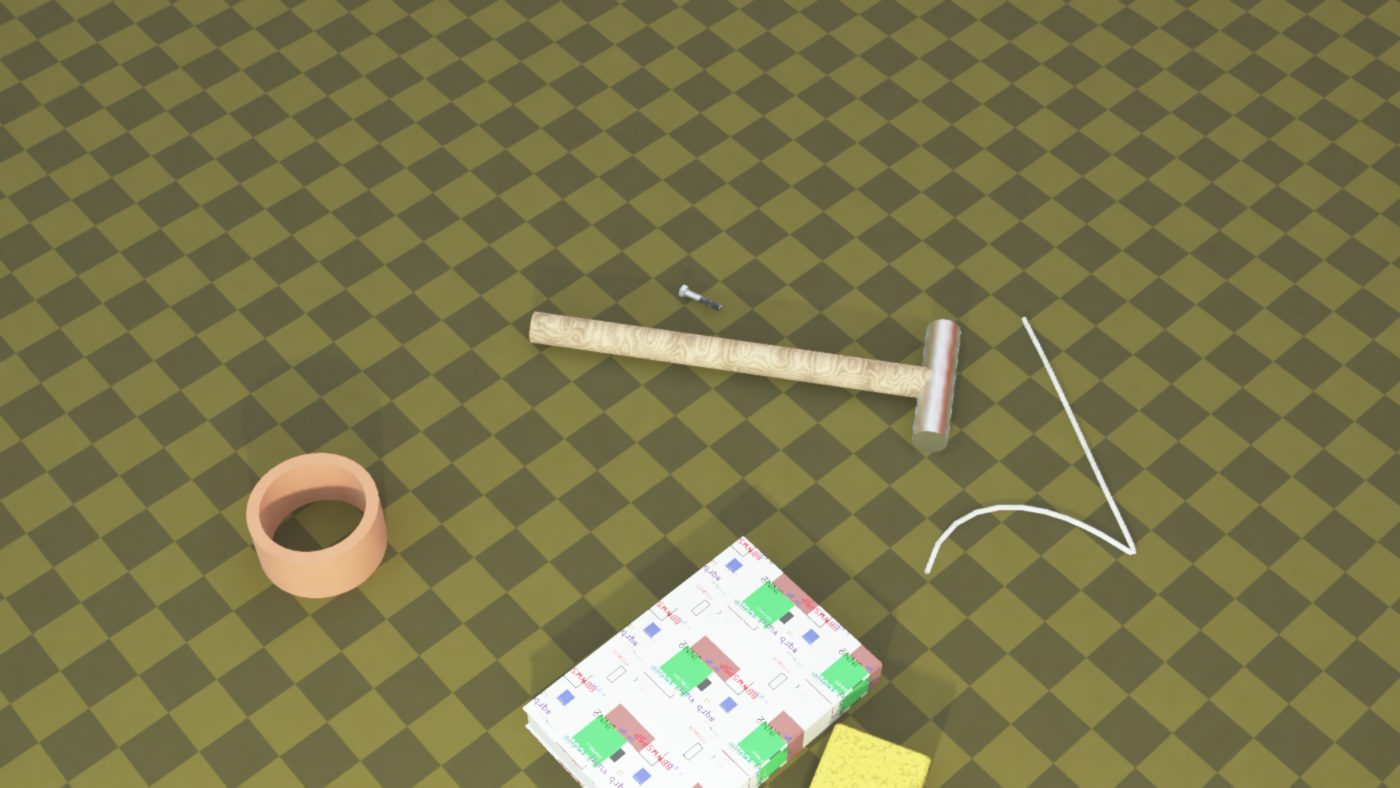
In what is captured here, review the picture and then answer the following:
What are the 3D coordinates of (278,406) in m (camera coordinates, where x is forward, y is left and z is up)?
(1.430, 0.326, -0.010)

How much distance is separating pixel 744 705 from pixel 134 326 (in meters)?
0.596

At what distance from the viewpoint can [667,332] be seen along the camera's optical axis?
1444mm

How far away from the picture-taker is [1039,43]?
1.682 meters

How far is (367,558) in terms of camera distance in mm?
1322

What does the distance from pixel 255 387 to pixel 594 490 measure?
0.284m

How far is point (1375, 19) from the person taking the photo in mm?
1703

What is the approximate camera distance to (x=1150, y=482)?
4.564 feet

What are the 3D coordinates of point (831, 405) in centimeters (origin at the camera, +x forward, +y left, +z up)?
(143.3, -10.2, -0.9)

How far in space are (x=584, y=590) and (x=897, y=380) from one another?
0.294 meters

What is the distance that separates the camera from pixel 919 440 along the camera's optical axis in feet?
4.585

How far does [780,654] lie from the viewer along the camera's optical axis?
1.270 metres

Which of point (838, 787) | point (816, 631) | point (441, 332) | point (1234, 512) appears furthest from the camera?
point (441, 332)

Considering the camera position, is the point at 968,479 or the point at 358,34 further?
the point at 358,34

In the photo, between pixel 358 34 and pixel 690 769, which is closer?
pixel 690 769

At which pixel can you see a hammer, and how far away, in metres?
[782,363], 1.429 metres

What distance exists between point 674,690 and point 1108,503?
1.202 feet

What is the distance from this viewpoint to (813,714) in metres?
1.243
